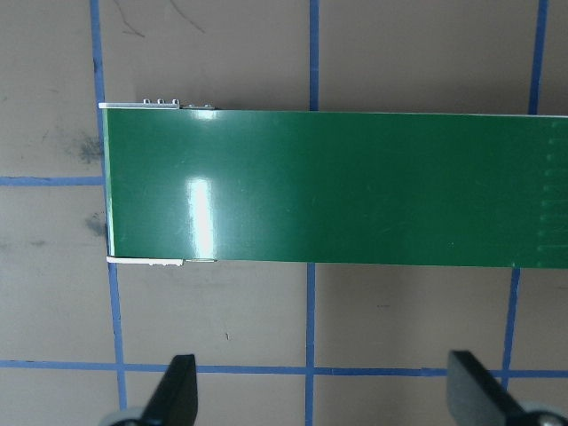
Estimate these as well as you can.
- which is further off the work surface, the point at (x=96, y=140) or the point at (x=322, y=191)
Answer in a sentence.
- It's the point at (x=322, y=191).
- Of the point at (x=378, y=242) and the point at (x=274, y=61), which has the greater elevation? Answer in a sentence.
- The point at (x=378, y=242) is higher.
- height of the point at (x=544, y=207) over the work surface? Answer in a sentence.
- Its height is 6.8 cm.
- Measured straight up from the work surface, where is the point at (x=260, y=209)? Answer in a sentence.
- Its height is 6.9 cm.
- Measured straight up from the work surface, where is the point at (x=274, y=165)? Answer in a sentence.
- It's 6.9 cm up.
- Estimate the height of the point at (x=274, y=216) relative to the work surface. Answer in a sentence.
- Its height is 6.9 cm.
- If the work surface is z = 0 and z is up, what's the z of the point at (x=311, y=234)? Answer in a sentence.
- It's 7.0 cm up.
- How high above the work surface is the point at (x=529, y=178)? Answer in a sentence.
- It's 6.8 cm up.
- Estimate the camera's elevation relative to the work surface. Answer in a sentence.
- The camera is at 47.4 cm.
